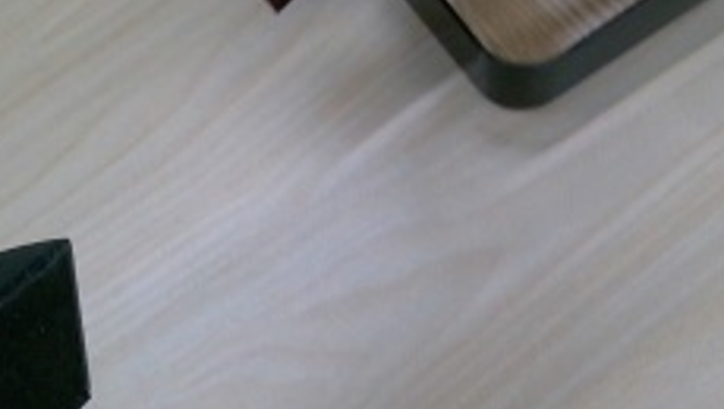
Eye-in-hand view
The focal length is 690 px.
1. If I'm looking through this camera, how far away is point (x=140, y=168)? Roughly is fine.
~26 cm
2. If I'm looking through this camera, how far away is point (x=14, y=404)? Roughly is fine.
~8 cm
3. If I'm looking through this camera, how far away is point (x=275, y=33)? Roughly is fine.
~27 cm
